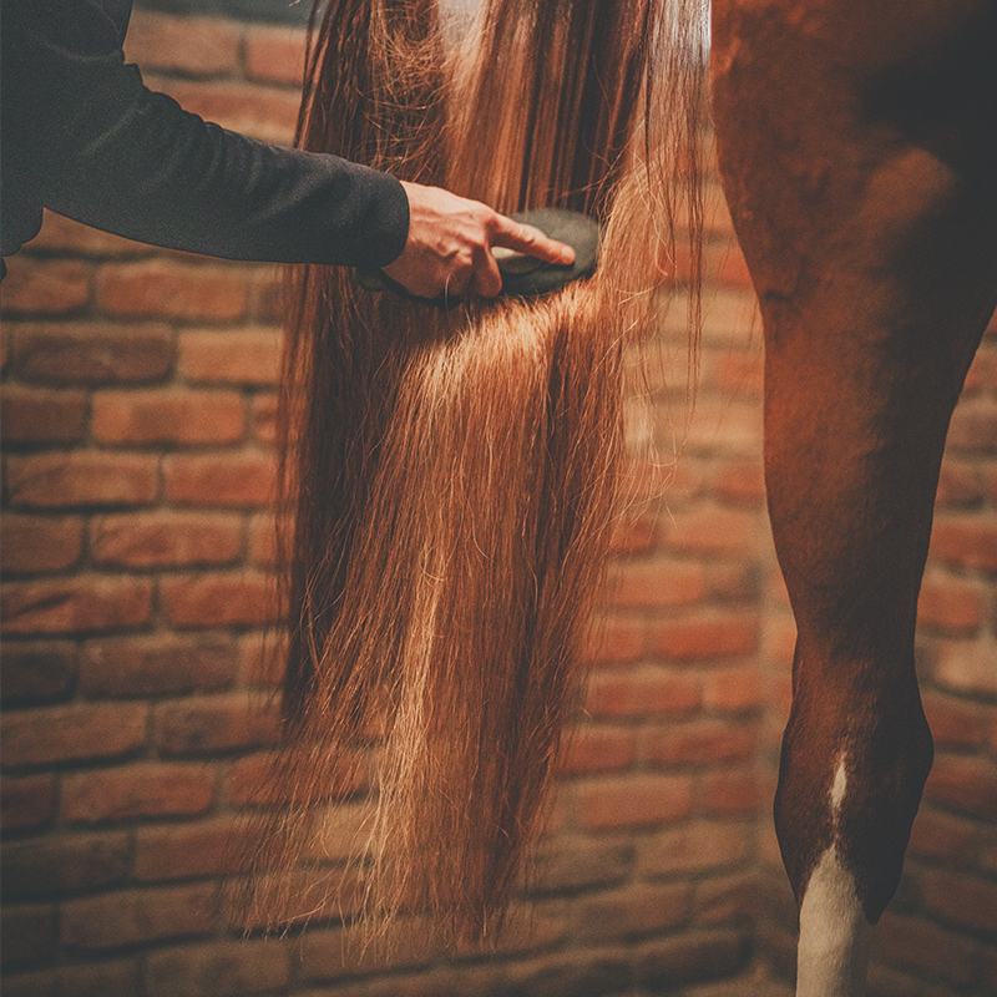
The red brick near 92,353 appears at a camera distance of 1.80 m.
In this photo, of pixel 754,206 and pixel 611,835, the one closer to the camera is pixel 754,206.
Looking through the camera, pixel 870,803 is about 1.10 m away.
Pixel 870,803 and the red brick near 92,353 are 1.20 m apart.
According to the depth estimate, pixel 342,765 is 1.26 m from the camera.
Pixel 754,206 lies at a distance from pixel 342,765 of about 0.64 m.
